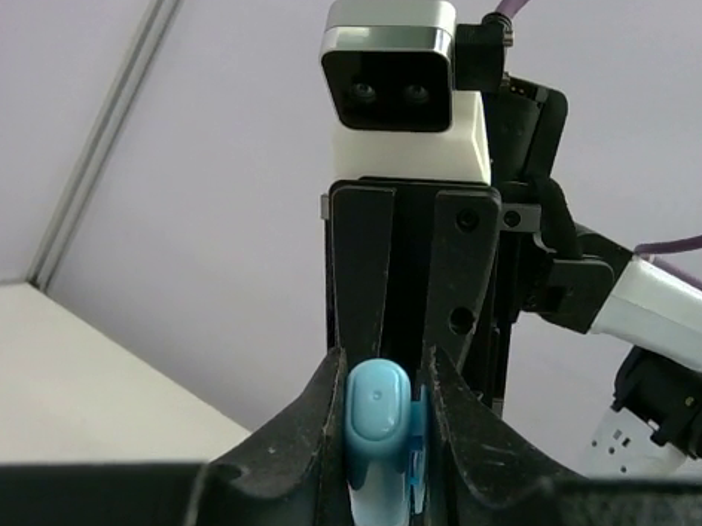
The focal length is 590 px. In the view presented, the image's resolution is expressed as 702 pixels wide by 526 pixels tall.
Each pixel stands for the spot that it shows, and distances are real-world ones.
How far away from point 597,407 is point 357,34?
2.316ft

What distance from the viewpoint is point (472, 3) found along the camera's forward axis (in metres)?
0.762

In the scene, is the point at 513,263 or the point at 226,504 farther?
the point at 513,263

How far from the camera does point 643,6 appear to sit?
69.5cm

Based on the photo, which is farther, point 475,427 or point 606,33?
point 606,33

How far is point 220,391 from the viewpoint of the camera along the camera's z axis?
2.963 ft

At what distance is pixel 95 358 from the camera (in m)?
0.785

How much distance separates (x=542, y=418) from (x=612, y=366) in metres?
0.117

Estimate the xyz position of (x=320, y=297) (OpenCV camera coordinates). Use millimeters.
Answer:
(-43, 52, 854)

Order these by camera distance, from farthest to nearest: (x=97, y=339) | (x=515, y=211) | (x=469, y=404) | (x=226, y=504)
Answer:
(x=97, y=339) → (x=515, y=211) → (x=469, y=404) → (x=226, y=504)

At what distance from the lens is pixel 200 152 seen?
88.7 cm

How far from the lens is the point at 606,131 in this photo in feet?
2.353

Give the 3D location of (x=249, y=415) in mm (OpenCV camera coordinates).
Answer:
(-155, 233, 894)

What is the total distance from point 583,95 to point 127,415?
0.686m

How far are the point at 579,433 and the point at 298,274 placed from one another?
45.2 cm

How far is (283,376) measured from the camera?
876 mm

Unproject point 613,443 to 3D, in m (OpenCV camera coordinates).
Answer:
(0.228, 0.157, 0.483)

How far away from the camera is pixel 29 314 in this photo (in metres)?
0.803

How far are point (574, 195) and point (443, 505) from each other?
715 millimetres

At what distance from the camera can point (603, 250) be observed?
31.5 centimetres

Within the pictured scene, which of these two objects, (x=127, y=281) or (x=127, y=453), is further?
(x=127, y=281)

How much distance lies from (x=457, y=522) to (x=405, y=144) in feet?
0.520

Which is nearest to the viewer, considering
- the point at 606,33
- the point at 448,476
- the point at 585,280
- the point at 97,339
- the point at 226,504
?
the point at 226,504
